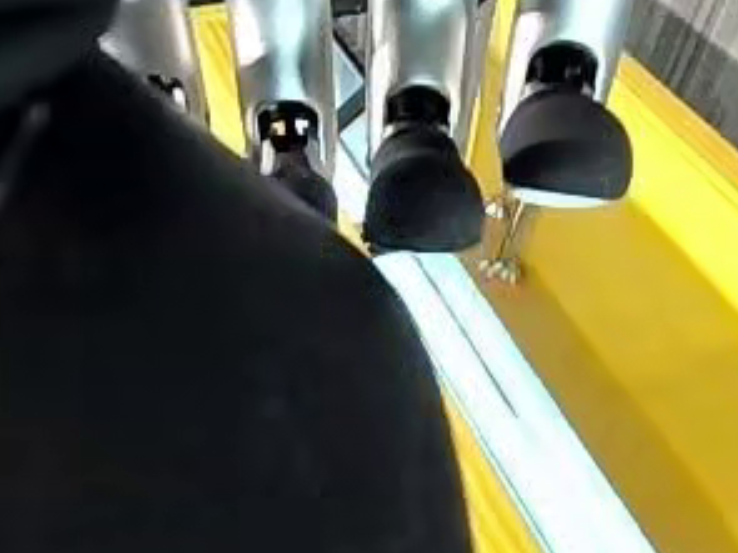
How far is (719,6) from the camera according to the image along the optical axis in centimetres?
86.2

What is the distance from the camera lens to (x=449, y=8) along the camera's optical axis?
134 mm

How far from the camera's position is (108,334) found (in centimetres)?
5.7

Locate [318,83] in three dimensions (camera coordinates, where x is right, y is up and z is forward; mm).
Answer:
(-9, 36, 148)

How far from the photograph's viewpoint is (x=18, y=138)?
0.205 feet

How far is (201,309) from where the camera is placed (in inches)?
2.37

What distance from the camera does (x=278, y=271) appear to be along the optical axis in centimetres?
6.5

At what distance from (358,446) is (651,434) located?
641 millimetres

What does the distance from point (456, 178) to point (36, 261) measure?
0.290 ft

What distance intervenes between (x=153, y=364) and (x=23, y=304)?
1.0cm

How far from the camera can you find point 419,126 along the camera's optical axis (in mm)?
147

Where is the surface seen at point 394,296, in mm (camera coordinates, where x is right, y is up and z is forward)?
(2, -2, 72)

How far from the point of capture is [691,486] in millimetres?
620

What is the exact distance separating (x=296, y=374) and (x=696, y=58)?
96.7 centimetres

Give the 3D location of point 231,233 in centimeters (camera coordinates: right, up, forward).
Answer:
(-1.1, 0.4, 6.5)

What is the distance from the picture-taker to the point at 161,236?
6.2 centimetres
